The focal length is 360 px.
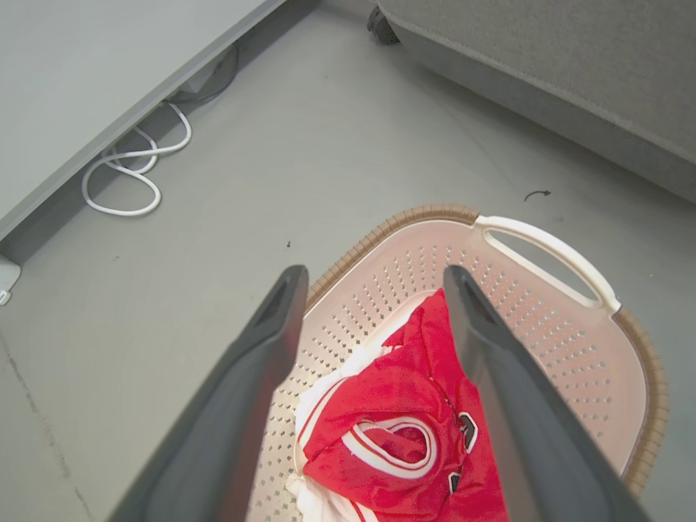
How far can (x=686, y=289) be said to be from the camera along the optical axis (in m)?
0.34

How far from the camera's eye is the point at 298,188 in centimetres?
50.6

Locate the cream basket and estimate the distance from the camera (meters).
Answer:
[562,333], 0.272 meters

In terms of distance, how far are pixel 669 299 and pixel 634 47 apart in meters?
0.27

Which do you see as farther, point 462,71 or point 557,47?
point 462,71

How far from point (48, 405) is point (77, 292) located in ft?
0.48

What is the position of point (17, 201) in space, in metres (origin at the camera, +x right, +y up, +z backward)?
(-0.432, 0.079, -0.492)

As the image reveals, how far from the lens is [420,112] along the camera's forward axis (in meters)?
0.52

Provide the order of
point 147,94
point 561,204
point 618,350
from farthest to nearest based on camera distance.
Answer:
1. point 147,94
2. point 561,204
3. point 618,350

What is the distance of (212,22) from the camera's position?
533 millimetres

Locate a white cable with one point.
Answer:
[135, 174]

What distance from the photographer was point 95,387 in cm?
45.6

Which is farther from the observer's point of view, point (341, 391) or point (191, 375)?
point (191, 375)

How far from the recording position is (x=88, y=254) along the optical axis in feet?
1.76

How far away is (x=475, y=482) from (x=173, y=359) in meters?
0.36

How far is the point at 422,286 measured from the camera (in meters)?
0.36

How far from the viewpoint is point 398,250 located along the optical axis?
30.1 centimetres

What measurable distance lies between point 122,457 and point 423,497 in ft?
1.10

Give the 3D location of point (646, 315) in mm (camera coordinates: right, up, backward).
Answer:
(323, -60, -345)
